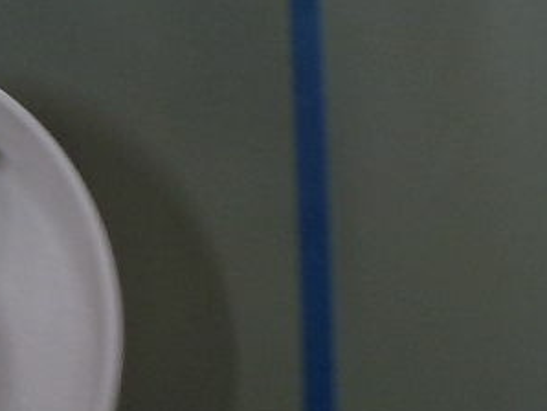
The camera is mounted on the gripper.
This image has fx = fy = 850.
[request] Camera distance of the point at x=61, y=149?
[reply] ~29.2 cm
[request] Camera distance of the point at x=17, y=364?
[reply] ~28.9 cm
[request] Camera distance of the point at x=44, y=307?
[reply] ~28.6 cm
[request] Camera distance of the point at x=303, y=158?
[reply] ~27.2 cm
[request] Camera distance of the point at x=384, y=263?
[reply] ~26.5 cm
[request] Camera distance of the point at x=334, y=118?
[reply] ~26.9 cm
